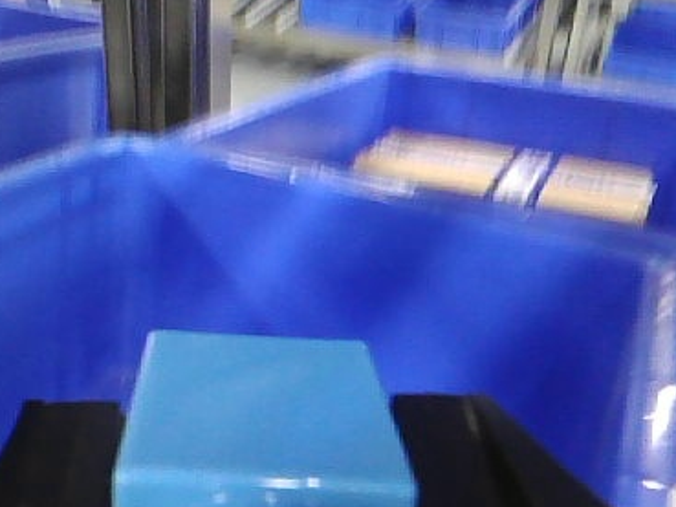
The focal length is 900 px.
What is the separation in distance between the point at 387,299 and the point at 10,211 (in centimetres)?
21.0

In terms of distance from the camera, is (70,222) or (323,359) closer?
(323,359)

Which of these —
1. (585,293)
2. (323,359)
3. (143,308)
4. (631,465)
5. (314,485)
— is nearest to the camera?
(314,485)

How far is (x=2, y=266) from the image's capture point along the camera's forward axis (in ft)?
1.44

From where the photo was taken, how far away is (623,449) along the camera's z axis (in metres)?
0.33

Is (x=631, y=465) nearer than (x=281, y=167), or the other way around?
(x=631, y=465)

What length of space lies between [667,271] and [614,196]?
0.37 metres

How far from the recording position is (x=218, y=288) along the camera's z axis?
542 millimetres

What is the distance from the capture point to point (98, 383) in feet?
1.79

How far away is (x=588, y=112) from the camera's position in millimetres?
858

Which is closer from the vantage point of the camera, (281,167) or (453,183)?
(281,167)

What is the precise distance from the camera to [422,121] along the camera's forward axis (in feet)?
2.98

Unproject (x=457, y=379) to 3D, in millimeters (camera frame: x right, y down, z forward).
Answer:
(66, 70, 513)

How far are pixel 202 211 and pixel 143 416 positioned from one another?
43.6 cm

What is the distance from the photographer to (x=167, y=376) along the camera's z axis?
0.11 metres

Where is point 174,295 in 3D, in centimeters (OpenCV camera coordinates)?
(-10.0, 2.6, 55.2)

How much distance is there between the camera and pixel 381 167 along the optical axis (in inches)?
33.00

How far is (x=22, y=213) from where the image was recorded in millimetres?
445

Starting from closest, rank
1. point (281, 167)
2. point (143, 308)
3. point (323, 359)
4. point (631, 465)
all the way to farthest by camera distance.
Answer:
1. point (323, 359)
2. point (631, 465)
3. point (281, 167)
4. point (143, 308)

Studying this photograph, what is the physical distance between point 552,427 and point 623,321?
7.4cm

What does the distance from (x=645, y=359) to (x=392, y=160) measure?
0.50m

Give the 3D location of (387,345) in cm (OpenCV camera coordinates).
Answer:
(2.8, 5.2, 52.1)
